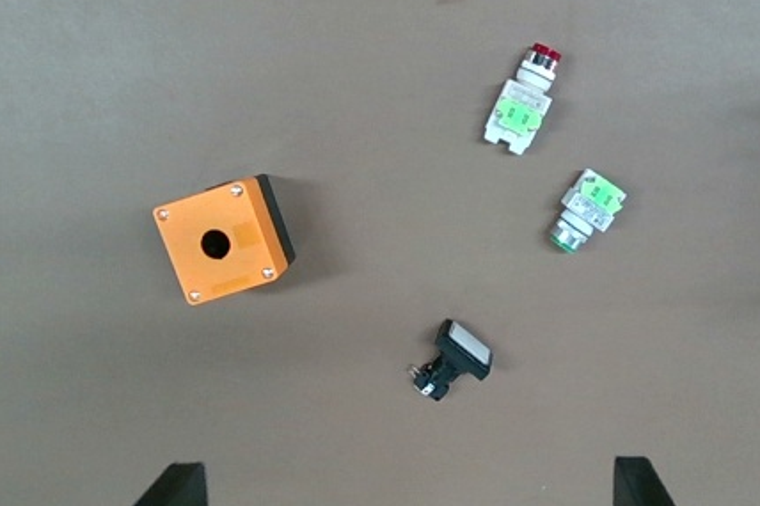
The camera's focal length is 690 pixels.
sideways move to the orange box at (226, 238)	left 164 millimetres
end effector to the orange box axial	352 millimetres
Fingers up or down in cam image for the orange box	up
